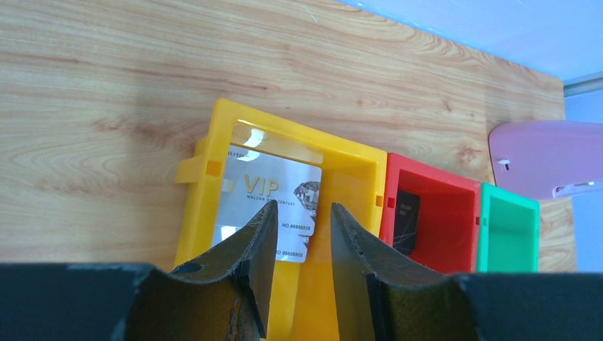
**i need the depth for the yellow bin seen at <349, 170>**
22.4 cm

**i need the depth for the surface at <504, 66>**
47.9 cm

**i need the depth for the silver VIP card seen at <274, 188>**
22.2 cm

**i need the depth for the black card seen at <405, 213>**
29.4 cm

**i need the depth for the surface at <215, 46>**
23.0 cm

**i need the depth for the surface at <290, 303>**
24.7 cm

